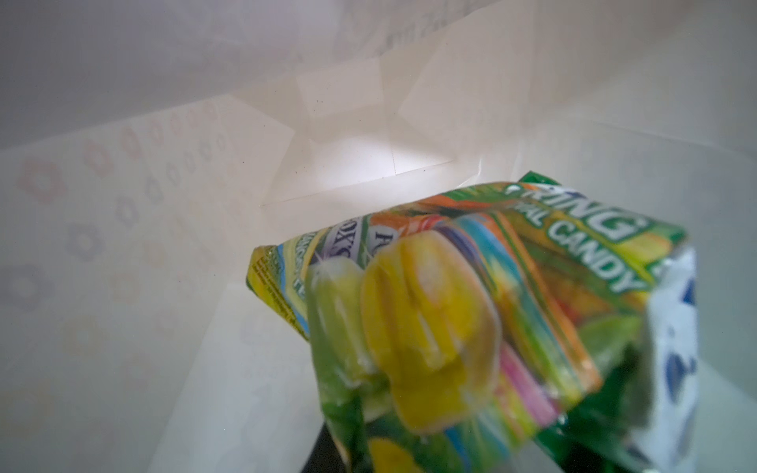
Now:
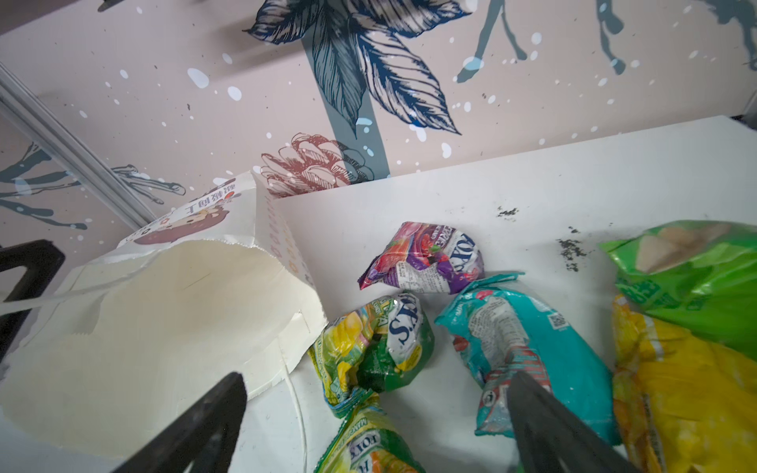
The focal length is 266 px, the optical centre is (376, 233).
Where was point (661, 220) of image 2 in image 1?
out of view
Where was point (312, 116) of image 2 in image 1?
out of view
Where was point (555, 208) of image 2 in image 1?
out of view
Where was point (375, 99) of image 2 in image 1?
out of view
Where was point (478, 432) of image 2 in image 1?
out of view
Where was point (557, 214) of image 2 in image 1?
out of view
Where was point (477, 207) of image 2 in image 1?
out of view
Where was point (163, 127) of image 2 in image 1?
out of view
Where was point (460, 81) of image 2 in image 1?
out of view
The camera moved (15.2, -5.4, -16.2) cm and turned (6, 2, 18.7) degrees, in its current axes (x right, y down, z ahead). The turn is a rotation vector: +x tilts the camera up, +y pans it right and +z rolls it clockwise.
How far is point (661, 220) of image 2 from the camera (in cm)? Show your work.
In image 1: out of view, so can't triangulate
Depth ~ 31.2 cm
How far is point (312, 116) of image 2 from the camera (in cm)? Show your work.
In image 1: out of view, so can't triangulate
Depth ~ 48.8 cm
